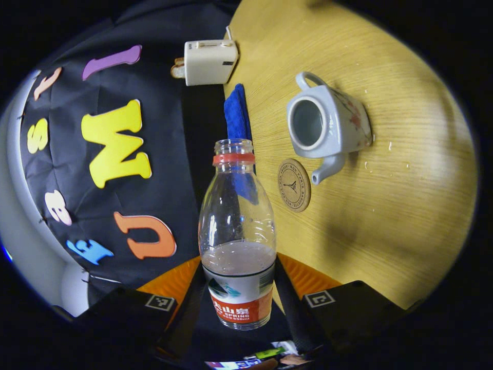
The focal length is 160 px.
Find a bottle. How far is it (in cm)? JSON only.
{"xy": [235, 221], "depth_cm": 9.3}
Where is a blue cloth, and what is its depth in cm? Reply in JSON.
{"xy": [244, 179], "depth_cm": 10.0}
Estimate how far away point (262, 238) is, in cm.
9.5
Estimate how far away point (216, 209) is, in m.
0.096
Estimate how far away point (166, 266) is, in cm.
67.3
